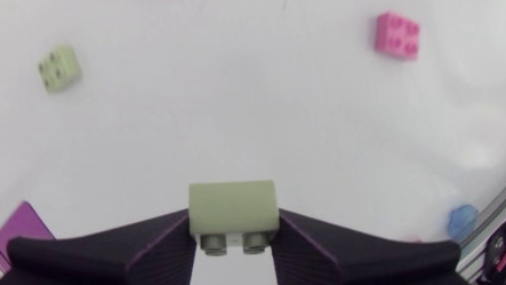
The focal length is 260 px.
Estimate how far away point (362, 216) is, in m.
0.21
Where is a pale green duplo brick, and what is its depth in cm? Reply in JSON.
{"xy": [233, 207], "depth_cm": 8.8}
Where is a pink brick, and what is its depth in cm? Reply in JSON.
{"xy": [398, 30], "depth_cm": 15.0}
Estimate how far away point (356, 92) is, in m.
0.18
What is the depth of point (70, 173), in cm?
21.5
